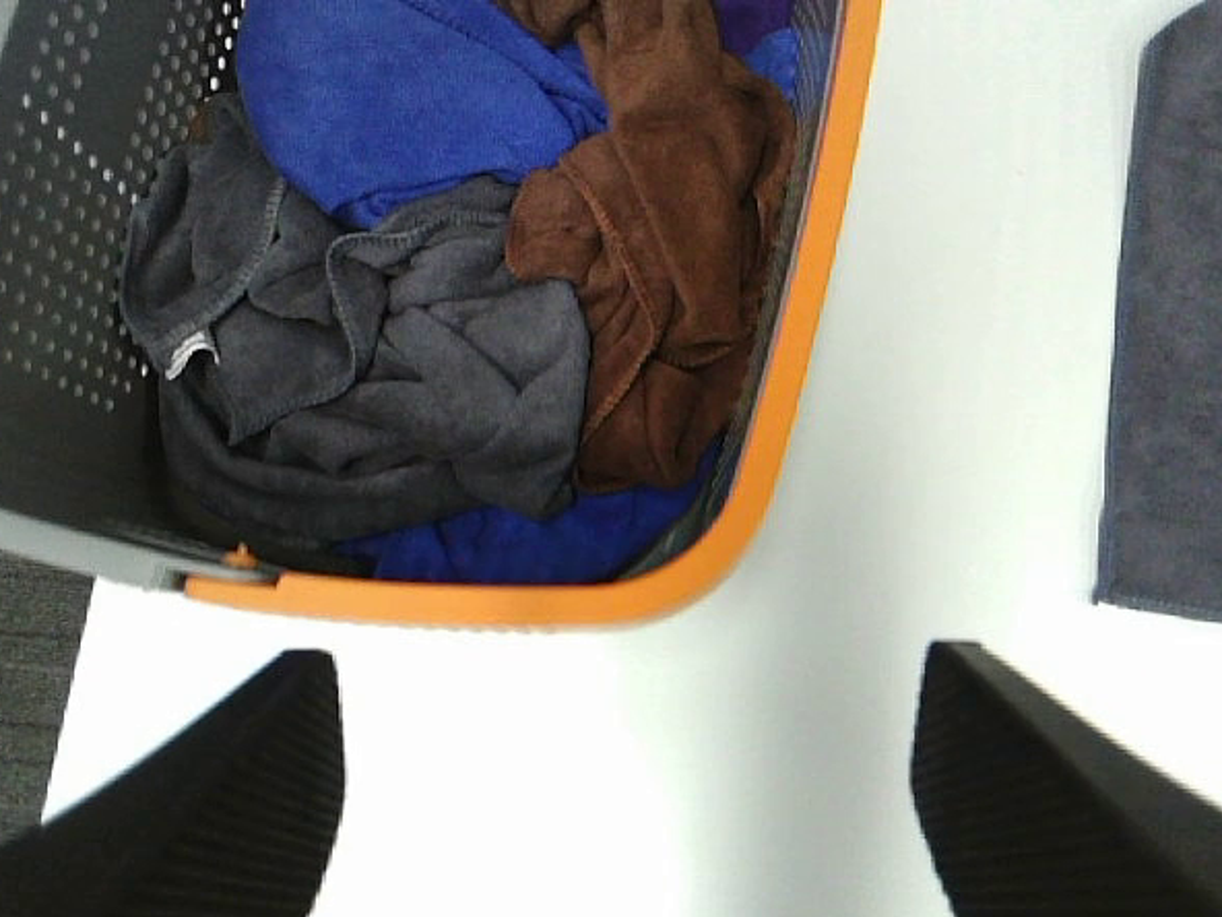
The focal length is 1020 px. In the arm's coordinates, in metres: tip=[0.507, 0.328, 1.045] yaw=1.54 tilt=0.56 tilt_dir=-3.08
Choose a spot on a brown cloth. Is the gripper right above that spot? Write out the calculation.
Brown cloth: at (655, 215)
Where the gripper would land: (649, 672)
Gap right in the picture ≈ 0.001 m
Gap up in the picture ≈ 0.169 m
Picture right, in the arm's axes = (cos(yaw), sin(yaw)) = (cos(1.54), sin(1.54)) = (0.031, 1.000)
Picture up, in the arm's axes = (-sin(yaw), cos(yaw)) = (-1.000, 0.031)
Move = gap right × picture right + gap up × picture up = 0.001 × (0.031, 1.000) + 0.169 × (-1.000, 0.031) = (-0.169, 0.006) m
Goal = tip + move = (0.507, 0.328) + (-0.169, 0.006) = (0.338, 0.334) m
Distance to move = √((-0.169)² + 0.006²) = 0.169 m
Lined up (within 0.02 m)? 0.169 ≥ 0.02, so no
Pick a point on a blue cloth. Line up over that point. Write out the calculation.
Blue cloth: at (490, 546)
Where the gripper would land: (649, 672)
Gap right in the picture ≈ -0.061 m
Gap up in the picture ≈ 0.047 m
Picture right, in the arm's axes = (cos(yaw), sin(yaw)) = (cos(1.54), sin(1.54)) = (0.031, 1.000)
Picture up, in the arm's axes = (-sin(yaw), cos(yaw)) = (-1.000, 0.031)
Move = gap right × picture right + gap up × picture up = -0.061 × (0.031, 1.000) + 0.047 × (-1.000, 0.031) = (-0.049, -0.060) m
Goal = tip + move = (0.507, 0.328) + (-0.049, -0.060) = (0.458, 0.268) m
Distance to move = √((-0.049)² + (-0.060)²) = 0.077 m
Lined up before moving (within 0.02 m)? 0.077 ≥ 0.02, so no
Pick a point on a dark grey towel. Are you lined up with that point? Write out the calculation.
Dark grey towel: at (1196, 517)
Where the gripper would land: (649, 672)
Gap right in the picture ≈ 0.230 m
Gap up in the picture ≈ 0.068 m
Picture right, in the arm's axes = (cos(yaw), sin(yaw)) = (cos(1.54), sin(1.54)) = (0.031, 1.000)
Picture up, in the arm's axes = (-sin(yaw), cos(yaw)) = (-1.000, 0.031)
Move = gap right × picture right + gap up × picture up = 0.230 × (0.031, 1.000) + 0.068 × (-1.000, 0.031) = (-0.061, 0.232) m
Goal = tip + move = (0.507, 0.328) + (-0.061, 0.232) = (0.446, 0.560) m
Distance to move = √((-0.061)² + 0.232²) = 0.240 m
Lined up (within 0.02 m)? 0.240 ≥ 0.02, so no
